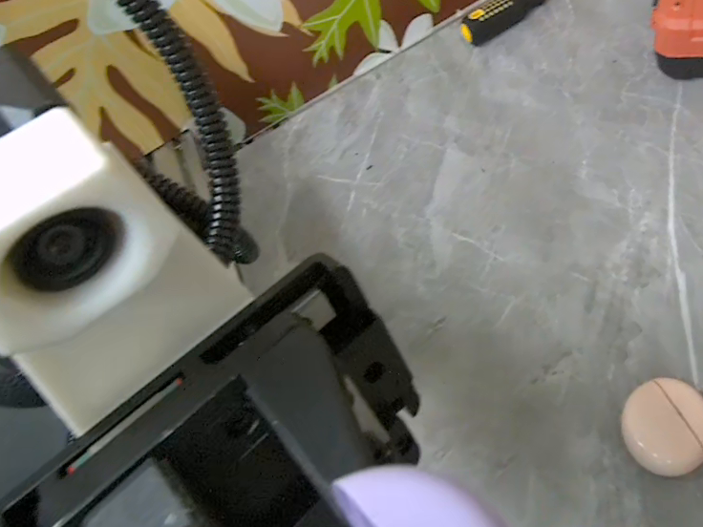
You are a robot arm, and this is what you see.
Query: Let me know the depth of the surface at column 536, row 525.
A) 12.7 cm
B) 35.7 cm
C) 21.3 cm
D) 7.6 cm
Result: B) 35.7 cm
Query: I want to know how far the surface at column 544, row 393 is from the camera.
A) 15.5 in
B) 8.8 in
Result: A) 15.5 in
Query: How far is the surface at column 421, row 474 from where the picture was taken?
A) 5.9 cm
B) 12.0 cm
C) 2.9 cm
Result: B) 12.0 cm
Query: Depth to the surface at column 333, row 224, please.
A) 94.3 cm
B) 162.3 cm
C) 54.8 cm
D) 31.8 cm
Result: C) 54.8 cm
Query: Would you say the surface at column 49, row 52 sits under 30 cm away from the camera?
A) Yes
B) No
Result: B) No
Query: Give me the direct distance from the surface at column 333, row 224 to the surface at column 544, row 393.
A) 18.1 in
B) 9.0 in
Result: B) 9.0 in
